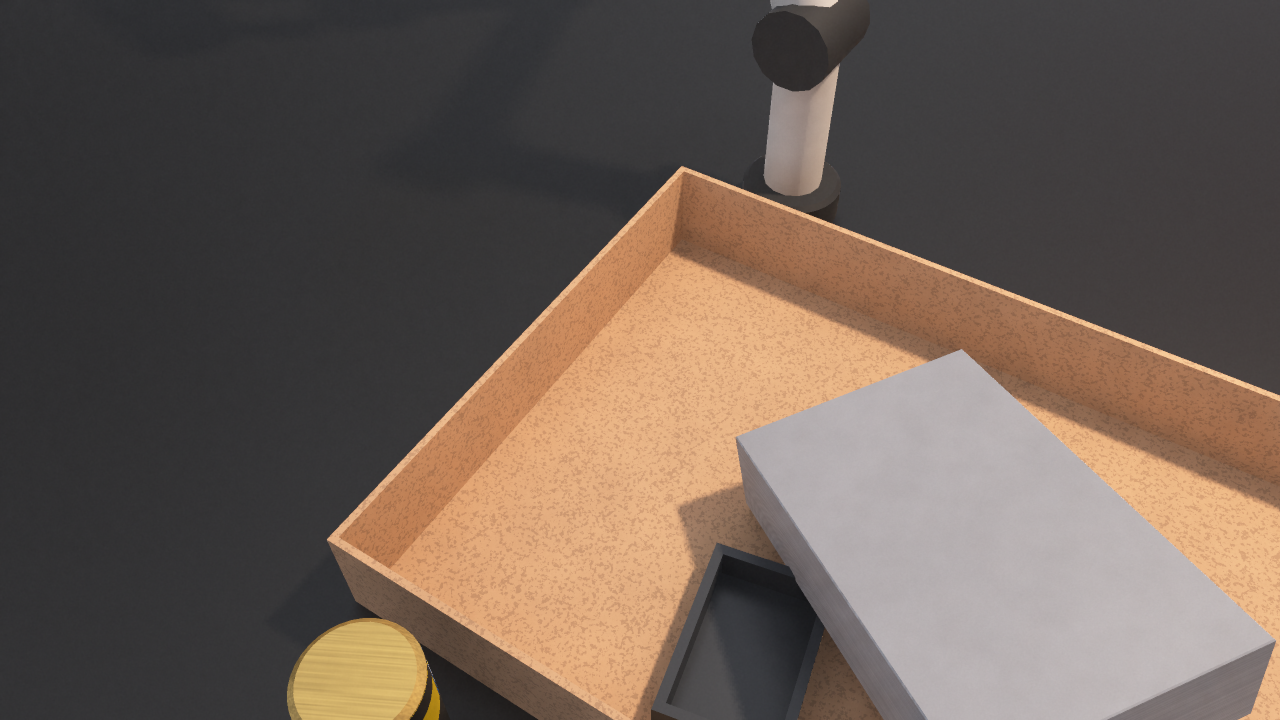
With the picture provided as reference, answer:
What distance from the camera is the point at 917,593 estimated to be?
1.719 feet

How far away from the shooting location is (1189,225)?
2.834 feet

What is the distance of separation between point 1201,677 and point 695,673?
0.266 m

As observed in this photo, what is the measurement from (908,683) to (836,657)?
12.9cm

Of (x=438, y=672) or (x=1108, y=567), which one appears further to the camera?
(x=438, y=672)

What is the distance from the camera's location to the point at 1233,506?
2.223ft

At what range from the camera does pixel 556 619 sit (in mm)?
630

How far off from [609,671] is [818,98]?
1.461 feet

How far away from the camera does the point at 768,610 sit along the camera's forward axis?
0.629 meters

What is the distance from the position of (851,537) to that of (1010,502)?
0.293 feet

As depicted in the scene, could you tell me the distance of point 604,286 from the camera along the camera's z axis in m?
0.761

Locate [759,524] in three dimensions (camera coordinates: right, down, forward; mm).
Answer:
(79, 109, 673)

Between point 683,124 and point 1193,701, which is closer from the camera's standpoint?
point 1193,701

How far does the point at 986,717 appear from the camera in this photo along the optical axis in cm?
46.5

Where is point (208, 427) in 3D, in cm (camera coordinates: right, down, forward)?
(-31.2, 4.9, 73.4)

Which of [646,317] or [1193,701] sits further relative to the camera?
[646,317]

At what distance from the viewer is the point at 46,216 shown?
0.888 metres
